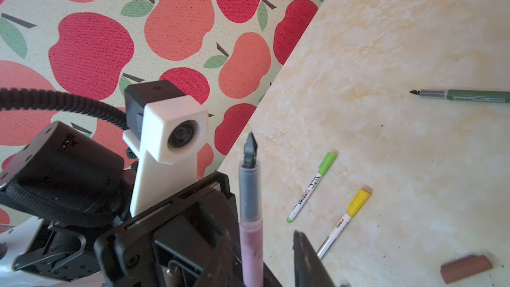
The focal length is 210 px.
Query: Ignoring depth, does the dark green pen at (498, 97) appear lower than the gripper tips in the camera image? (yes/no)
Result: No
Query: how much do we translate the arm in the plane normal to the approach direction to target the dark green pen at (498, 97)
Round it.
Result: Right: 26 centimeters, up: 1 centimeter
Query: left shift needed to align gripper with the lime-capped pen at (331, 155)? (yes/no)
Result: No
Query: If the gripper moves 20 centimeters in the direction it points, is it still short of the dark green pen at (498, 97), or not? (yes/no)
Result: No
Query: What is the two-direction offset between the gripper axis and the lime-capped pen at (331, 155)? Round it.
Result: Right: 12 centimeters, down: 12 centimeters
